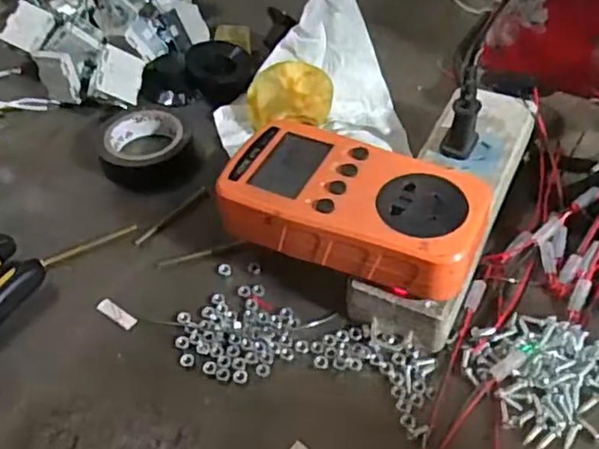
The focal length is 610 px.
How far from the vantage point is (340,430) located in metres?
0.282

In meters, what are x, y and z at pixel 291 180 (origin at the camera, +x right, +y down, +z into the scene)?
(-0.004, -0.022, 0.301)

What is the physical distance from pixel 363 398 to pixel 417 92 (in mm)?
244

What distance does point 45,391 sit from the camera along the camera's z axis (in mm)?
295

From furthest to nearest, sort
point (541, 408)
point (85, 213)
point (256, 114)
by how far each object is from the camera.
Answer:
point (256, 114)
point (85, 213)
point (541, 408)

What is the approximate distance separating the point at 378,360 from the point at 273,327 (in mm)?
57

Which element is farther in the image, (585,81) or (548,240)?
(585,81)

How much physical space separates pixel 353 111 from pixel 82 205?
0.644 feet

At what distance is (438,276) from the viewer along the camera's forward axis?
0.268 m

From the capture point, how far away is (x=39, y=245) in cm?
35.1

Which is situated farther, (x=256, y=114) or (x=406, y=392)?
(x=256, y=114)

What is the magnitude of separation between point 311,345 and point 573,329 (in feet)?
0.438

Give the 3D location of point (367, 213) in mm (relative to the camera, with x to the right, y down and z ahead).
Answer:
(31, -5, 283)

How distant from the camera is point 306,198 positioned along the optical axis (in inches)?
11.48

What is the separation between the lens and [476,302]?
324mm

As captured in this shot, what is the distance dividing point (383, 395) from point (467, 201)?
0.101m

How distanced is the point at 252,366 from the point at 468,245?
12.1 centimetres

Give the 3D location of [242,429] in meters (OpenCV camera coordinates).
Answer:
(-0.027, 0.096, 0.284)

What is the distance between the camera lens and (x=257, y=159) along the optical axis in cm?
31.2

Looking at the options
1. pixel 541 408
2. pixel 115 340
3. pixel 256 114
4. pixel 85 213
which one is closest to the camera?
pixel 541 408

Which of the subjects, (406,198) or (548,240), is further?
(548,240)

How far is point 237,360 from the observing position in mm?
305

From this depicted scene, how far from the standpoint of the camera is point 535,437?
0.277 meters
